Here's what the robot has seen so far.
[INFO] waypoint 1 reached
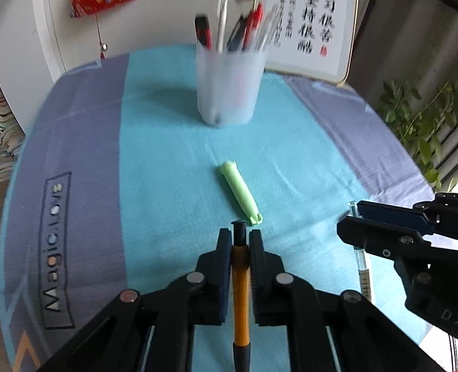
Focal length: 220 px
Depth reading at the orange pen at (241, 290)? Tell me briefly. The depth of the orange pen at (241, 290) is 106 mm.
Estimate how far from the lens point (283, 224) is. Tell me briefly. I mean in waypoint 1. Point (283, 224) has a depth from the camera of 184 mm.
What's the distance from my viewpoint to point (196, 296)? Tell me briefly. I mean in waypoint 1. Point (196, 296) lies at roughly 73 mm from the camera.
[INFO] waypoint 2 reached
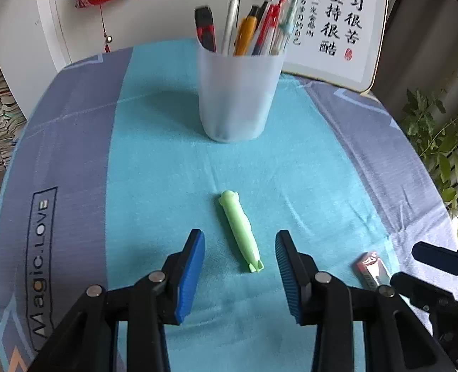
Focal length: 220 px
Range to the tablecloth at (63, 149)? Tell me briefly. The tablecloth at (63, 149) is at a depth of 193 mm.
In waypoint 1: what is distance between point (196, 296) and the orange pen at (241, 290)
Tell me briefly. Going straight from point (196, 296) to the orange pen at (241, 290) covers 40 mm.
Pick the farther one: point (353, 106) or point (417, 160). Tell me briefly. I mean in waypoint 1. Given point (353, 106) and point (417, 160), the farther one from the lens is point (417, 160).
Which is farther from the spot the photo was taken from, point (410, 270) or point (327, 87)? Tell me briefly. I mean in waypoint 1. When point (410, 270) and point (327, 87) are compared by camera distance, the farther is point (327, 87).
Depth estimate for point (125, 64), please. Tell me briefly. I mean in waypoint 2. From where the picture was taken, point (125, 64) is about 285 mm away.
